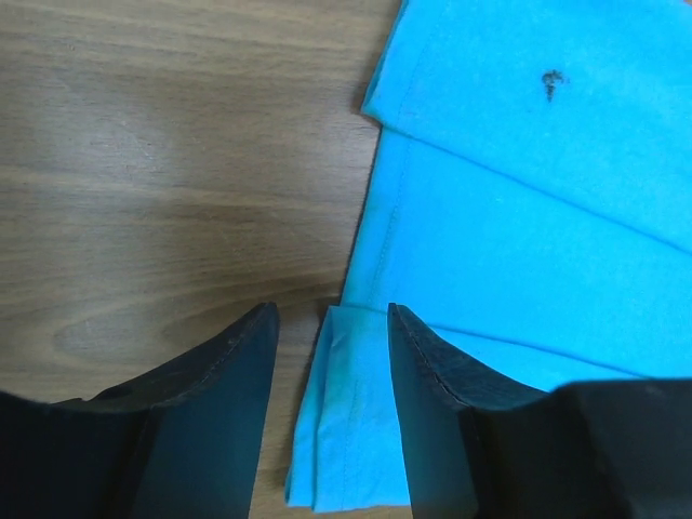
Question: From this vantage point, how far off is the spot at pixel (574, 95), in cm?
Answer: 17.2 cm

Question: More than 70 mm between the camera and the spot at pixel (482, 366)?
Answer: yes

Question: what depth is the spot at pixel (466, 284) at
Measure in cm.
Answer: 18.3 cm

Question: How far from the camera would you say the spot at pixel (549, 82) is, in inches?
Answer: 6.6 in

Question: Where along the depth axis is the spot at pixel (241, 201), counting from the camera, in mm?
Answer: 147 mm

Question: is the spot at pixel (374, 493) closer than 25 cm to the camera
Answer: yes

